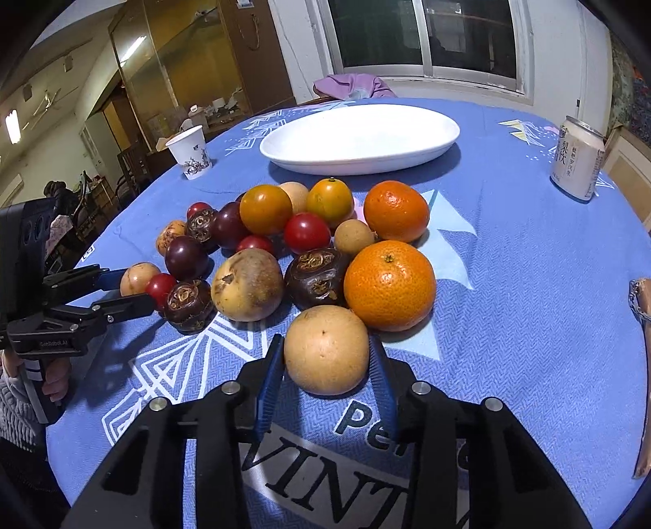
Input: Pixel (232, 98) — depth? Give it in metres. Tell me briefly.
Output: Measured from the camera, pixel (232, 98) is 1.158 m away.
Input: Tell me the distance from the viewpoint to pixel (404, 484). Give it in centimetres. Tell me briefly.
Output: The camera sees pixel (404, 484) at a depth of 7.7 cm.
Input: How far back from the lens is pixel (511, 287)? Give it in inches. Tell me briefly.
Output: Along the camera's viewing axis, pixel (511, 287) is 5.1 in out.
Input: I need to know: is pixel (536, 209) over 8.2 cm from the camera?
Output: yep
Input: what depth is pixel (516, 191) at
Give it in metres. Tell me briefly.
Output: The distance between the lens and pixel (516, 191) is 0.193 m.
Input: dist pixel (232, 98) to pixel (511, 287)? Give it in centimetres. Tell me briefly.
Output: The vector from pixel (232, 98) to pixel (511, 287) has a length of 165.9 cm.
